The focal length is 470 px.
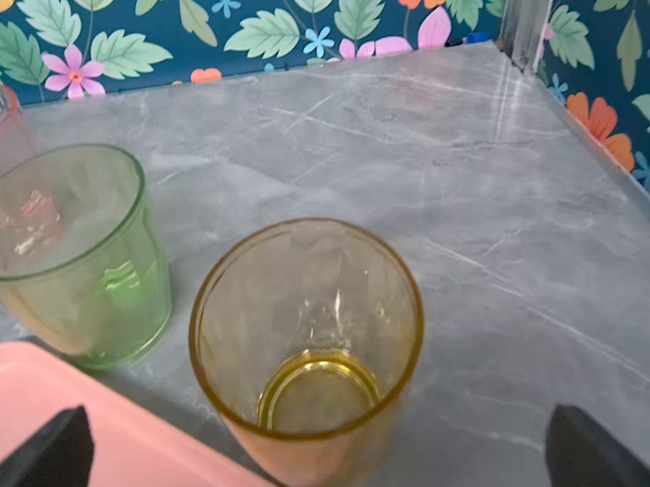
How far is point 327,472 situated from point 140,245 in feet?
0.403

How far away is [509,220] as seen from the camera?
0.311 meters

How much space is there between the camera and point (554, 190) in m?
0.327

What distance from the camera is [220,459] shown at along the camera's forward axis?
8.73 inches

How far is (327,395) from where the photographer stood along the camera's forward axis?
0.246 metres

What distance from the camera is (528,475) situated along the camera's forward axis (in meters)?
0.222

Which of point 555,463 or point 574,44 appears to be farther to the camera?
point 574,44

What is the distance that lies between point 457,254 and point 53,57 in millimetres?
424

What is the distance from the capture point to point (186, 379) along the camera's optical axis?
26.1cm

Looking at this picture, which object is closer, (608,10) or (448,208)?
(448,208)

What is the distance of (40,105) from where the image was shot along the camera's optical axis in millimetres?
472

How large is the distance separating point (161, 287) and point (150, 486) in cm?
8.6

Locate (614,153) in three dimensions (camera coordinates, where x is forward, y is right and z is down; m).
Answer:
(0.420, 0.259, -0.078)

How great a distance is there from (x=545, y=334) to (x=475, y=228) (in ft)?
0.245

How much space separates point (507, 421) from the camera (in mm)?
237

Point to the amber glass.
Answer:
(304,340)

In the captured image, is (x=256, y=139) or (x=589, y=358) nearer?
(x=589, y=358)

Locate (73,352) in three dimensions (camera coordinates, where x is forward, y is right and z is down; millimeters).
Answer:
(245, -127, 50)
